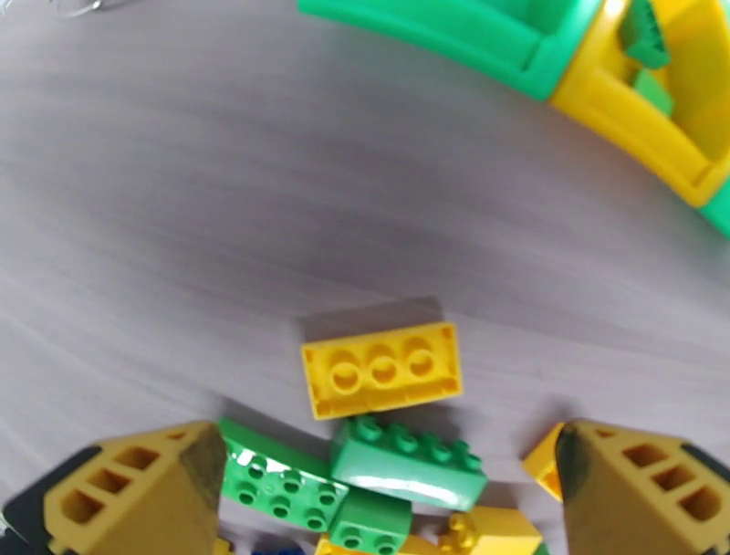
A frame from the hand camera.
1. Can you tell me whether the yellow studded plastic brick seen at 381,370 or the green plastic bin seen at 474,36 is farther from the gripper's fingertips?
the green plastic bin
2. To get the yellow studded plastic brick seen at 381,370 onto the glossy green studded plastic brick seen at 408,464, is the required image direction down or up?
down
